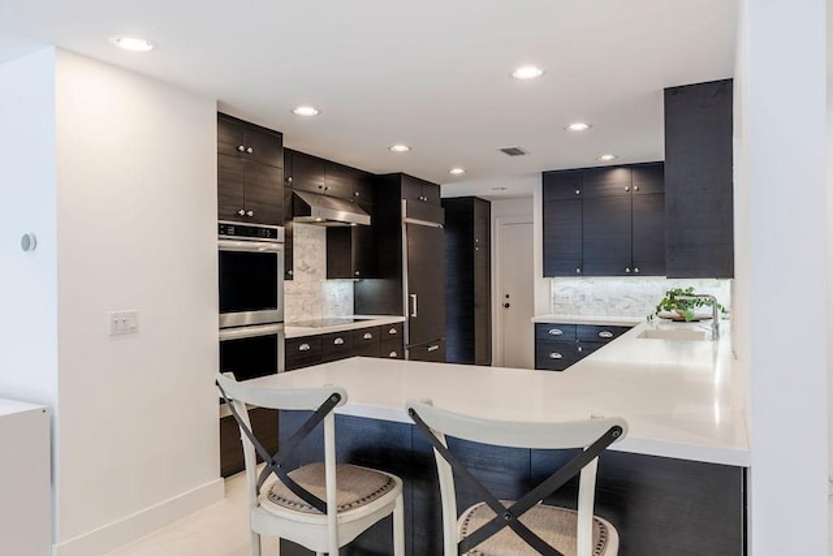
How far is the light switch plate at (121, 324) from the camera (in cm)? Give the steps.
Edge pixels: (108, 323), (138, 323)
True size ≈ 14.7 cm
Size in the image = 138 - 108 = 30 px
Focal length ≈ 570 px
Distance from the camera = focal length * true size / size in the image = 570 * 14.7 / 30 = 279.3 cm
